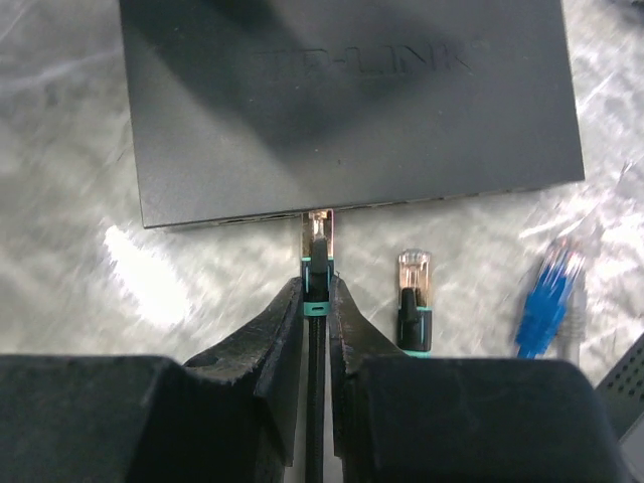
straight-line distance the surface at [594, 274] to the surface at [383, 117]: 12.0 cm.
the surface at [81, 65] camera distance: 14.9 cm.
camera-to-surface at [383, 117] distance: 13.5 cm.
farther object (the surface at [228, 114] | the surface at [193, 281]): The surface at [193, 281].
the surface at [628, 200] farther than the surface at [334, 207] by: 4.5 cm.
est. distance the surface at [334, 207] to the surface at [193, 281]: 6.2 cm.
the surface at [594, 274] range from camera: 17.4 cm.
